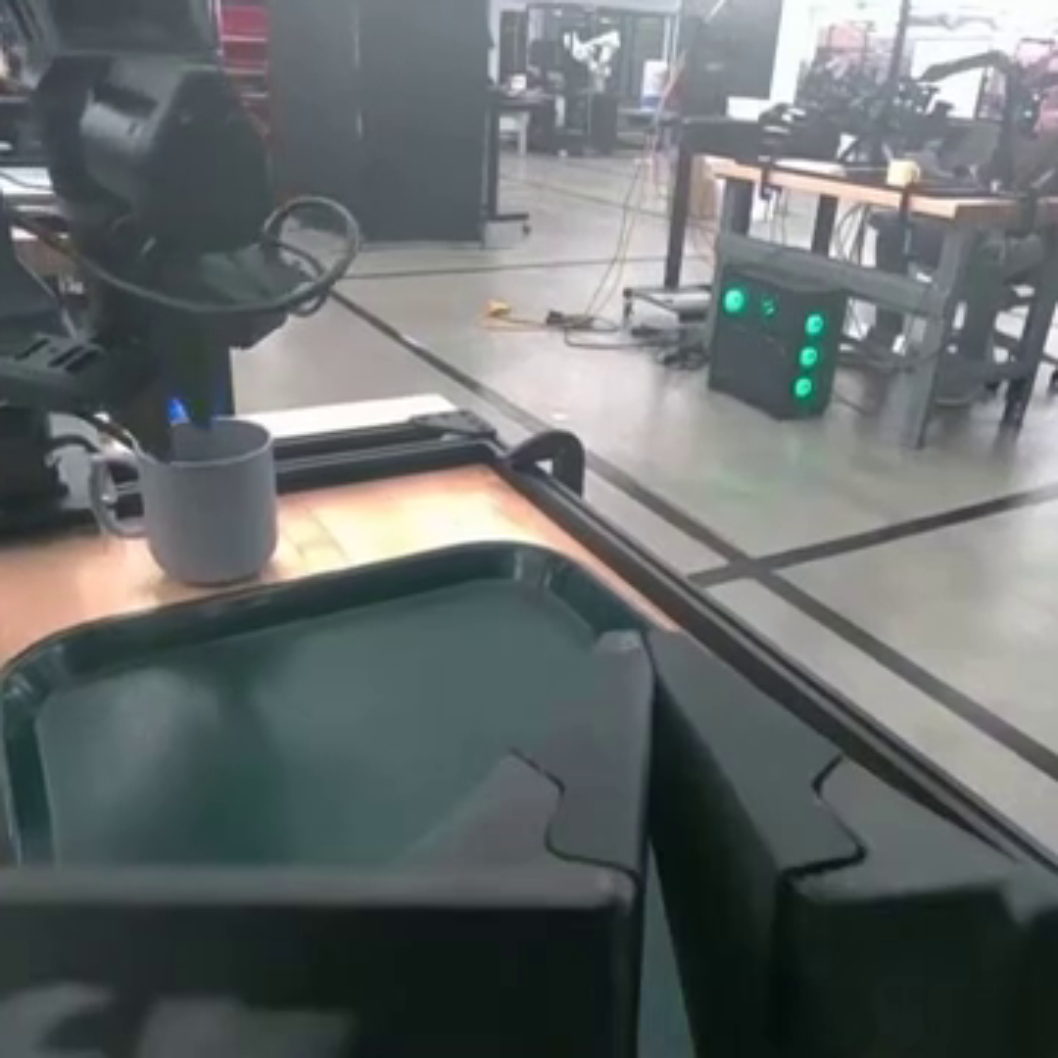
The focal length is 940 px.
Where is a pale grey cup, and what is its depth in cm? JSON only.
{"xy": [210, 486], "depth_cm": 59.3}
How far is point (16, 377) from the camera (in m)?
0.480
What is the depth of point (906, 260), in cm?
370.4
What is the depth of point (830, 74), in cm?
375.8
